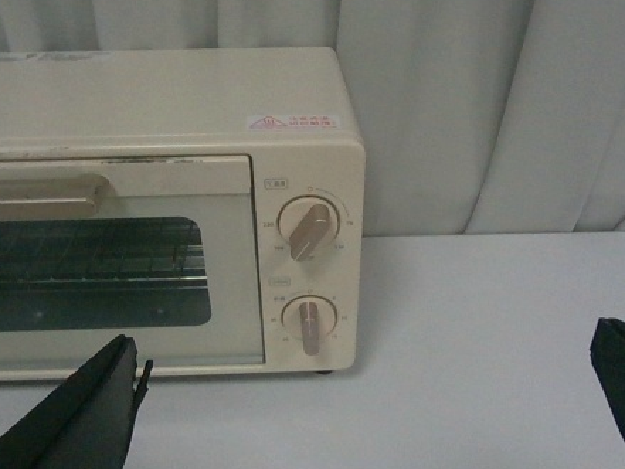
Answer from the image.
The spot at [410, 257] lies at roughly twenty-two inches from the camera.
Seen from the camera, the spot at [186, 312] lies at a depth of fifteen inches.
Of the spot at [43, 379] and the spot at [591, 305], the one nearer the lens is the spot at [43, 379].
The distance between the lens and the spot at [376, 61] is nineteen inches.
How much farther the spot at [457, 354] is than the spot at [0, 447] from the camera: fifteen inches.
